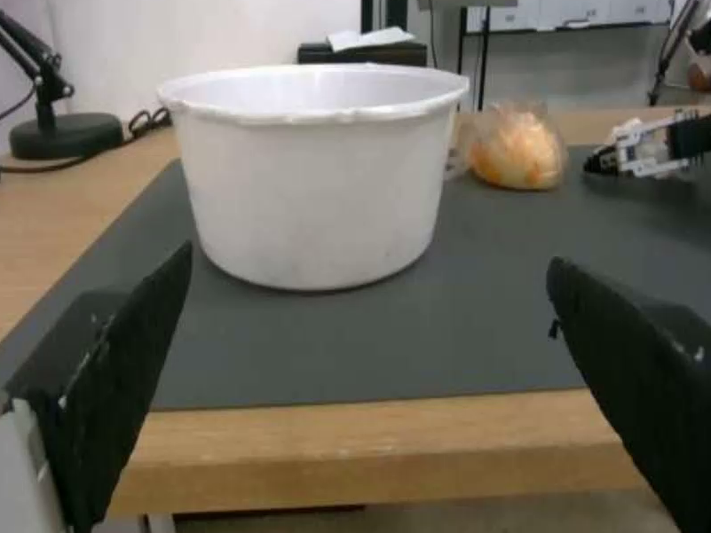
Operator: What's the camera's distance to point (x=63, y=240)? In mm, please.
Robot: That's 355 millimeters.
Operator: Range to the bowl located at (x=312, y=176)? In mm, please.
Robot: 248 millimeters or so.
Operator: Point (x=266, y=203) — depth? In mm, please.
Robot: 256 millimeters from the camera.
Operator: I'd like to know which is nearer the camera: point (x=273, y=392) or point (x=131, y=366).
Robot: Pretty sure it's point (x=131, y=366).
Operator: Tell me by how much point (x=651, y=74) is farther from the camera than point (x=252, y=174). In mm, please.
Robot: Something like 2783 millimeters.
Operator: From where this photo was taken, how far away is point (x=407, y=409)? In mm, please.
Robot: About 220 millimeters from the camera.
